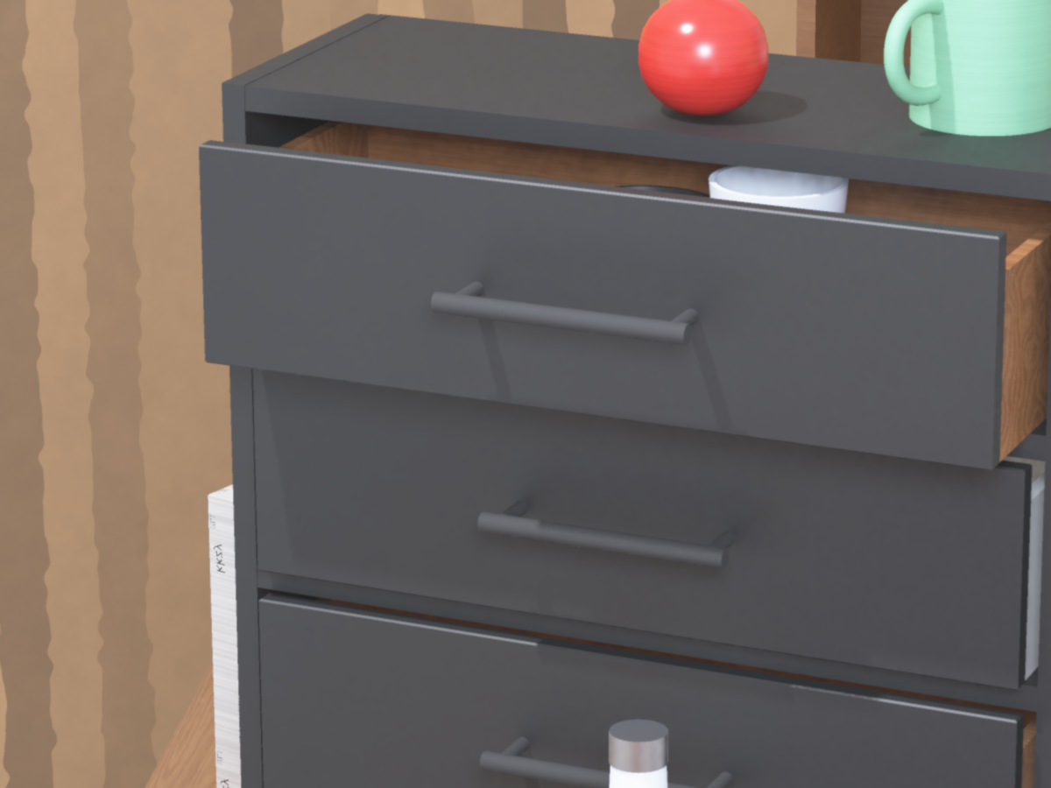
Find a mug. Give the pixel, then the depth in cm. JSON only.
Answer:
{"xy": [974, 65], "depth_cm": 226.7}

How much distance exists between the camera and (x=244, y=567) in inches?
97.50

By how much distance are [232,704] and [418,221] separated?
2.187 ft

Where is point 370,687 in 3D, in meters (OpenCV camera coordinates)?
(-0.087, 0.165, 2.451)

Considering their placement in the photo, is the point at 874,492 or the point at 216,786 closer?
the point at 874,492

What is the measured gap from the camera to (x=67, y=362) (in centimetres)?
495.1

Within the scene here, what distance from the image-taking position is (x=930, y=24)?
2.276 metres

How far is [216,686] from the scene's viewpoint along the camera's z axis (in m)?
2.875

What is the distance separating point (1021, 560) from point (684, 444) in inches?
7.58

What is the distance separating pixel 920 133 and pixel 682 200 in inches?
5.71

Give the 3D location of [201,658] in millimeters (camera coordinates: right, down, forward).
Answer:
(-381, 311, 5136)

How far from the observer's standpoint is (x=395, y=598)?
2.441 meters

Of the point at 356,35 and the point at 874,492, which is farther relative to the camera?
the point at 356,35

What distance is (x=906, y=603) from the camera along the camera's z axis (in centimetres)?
229.6

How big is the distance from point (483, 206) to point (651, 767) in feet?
1.000

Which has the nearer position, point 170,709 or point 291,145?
point 291,145

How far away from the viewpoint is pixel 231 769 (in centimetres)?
288.7

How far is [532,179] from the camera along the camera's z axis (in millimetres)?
2262
